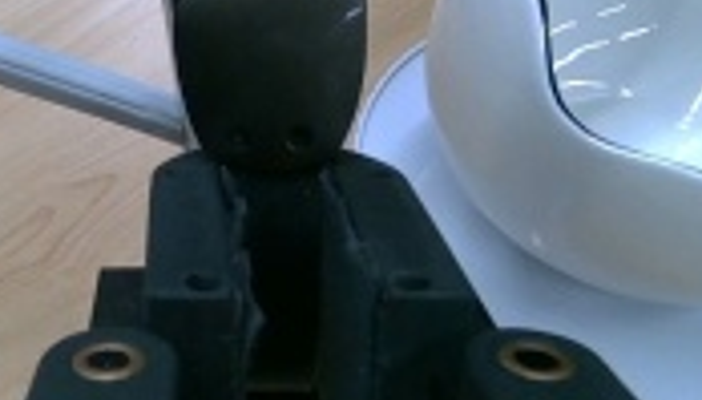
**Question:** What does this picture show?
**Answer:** A black gripper and a dark, glossy rounded piece are seen in front of a pale wood-look surface, with a smooth white curved object on the right and a grey bar on the left.

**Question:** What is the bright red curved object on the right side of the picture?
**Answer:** The curved object on the right is white, not red, and has a smooth, shiny surface.

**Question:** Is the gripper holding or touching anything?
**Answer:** A dark, glossy rounded piece meets the end of the gripper, but it isn't clear whether it is a held object or part of the gripper.

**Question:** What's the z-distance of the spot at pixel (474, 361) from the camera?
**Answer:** 76 millimetres

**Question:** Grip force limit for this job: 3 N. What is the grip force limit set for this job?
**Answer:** The grip force limit is 3 N.

